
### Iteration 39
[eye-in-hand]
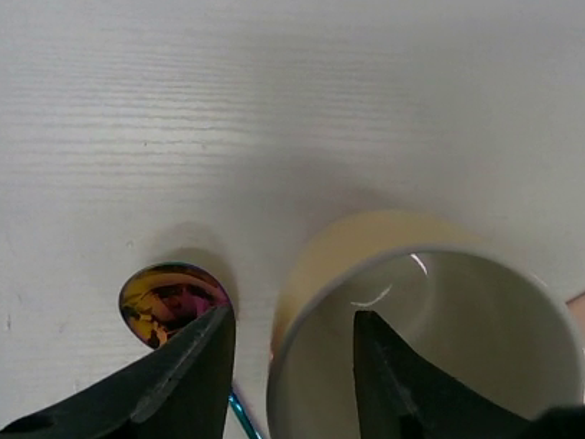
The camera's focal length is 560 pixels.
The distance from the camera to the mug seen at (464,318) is 0.20 metres.
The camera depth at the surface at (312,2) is 0.21 metres.

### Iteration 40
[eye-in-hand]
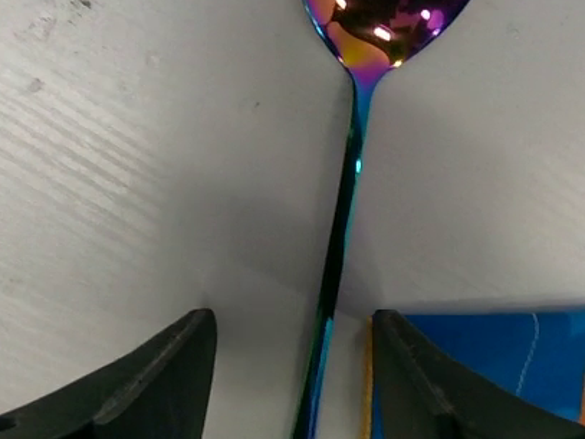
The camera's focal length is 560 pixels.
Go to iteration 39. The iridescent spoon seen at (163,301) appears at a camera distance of 0.20 metres.
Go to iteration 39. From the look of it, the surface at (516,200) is 0.22 metres from the camera.
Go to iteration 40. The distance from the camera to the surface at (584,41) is 0.13 metres.
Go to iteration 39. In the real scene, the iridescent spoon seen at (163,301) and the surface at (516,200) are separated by 0.14 metres, point to point.
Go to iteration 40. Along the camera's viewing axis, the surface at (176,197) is 0.14 metres out.
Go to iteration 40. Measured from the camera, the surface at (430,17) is 0.12 metres away.
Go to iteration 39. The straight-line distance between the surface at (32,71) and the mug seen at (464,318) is 0.18 metres.
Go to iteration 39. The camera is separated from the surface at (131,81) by 0.21 metres.
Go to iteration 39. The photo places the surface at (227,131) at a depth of 0.22 metres.
